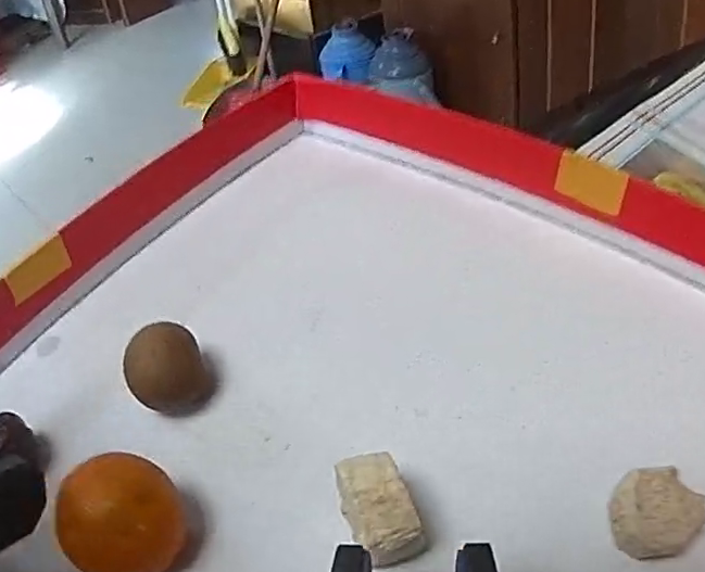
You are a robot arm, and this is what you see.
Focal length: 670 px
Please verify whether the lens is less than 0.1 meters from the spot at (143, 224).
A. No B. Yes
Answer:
A
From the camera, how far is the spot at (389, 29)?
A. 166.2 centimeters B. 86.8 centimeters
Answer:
A
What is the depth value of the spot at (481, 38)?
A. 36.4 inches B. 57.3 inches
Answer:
B
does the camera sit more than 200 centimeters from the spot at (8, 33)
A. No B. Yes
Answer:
B
